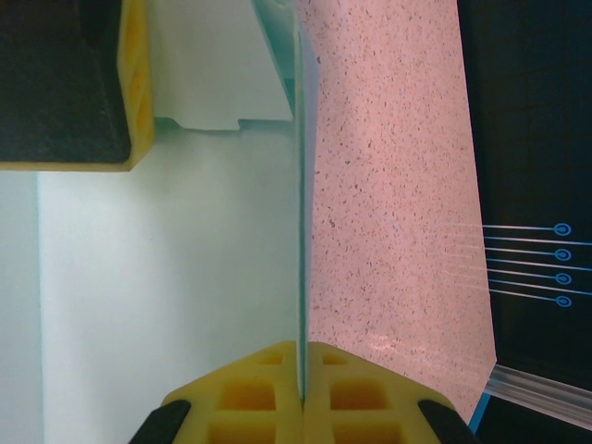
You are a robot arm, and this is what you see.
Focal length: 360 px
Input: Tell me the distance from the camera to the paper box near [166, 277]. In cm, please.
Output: 16.7 cm.
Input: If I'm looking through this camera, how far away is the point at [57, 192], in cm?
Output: 13.6 cm.
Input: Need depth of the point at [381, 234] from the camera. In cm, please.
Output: 30.4 cm.
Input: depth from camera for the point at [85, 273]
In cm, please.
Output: 14.6 cm.
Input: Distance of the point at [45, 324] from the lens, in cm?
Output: 13.8 cm.
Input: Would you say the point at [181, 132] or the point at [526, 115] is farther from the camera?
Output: The point at [526, 115].
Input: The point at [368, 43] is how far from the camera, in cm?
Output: 27.4 cm.
